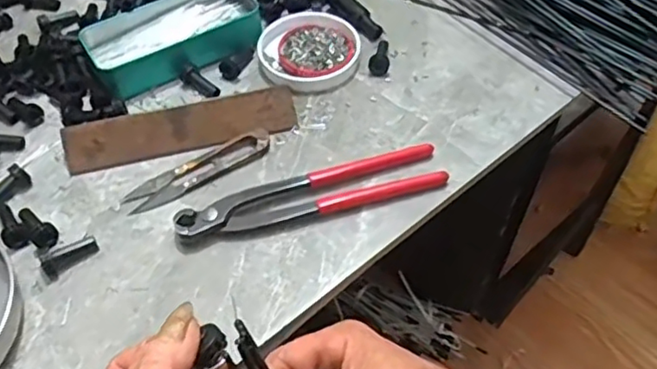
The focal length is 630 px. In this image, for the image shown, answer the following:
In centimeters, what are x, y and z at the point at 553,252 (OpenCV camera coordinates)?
(47.0, 14.2, 132.3)

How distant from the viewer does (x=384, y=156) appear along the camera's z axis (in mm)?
480

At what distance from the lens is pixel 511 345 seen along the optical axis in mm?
1220

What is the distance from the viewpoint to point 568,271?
1329mm

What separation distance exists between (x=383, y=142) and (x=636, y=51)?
23.8 cm

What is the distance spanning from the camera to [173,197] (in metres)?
0.47

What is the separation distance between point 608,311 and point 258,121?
1.06 meters

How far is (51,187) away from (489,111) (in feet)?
1.17

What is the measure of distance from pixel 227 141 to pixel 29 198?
15.7cm

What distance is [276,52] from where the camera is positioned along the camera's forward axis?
1.862 feet

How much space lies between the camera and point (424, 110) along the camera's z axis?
52.6cm

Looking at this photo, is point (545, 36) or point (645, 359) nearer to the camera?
point (545, 36)

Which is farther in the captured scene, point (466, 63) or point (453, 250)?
point (453, 250)

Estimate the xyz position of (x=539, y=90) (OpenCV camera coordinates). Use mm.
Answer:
(181, -80, 541)

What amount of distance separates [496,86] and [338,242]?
0.701ft

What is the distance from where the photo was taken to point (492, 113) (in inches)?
20.58

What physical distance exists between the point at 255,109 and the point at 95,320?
202 millimetres

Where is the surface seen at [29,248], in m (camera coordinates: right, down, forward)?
(-0.211, 0.045, 0.441)

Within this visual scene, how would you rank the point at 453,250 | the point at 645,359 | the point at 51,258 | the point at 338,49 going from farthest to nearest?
the point at 645,359 → the point at 453,250 → the point at 338,49 → the point at 51,258

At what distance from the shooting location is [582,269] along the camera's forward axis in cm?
133.5

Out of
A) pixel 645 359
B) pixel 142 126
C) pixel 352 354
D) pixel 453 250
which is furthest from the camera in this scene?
pixel 645 359

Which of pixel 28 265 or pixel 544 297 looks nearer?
pixel 28 265

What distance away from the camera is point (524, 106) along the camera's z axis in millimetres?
528
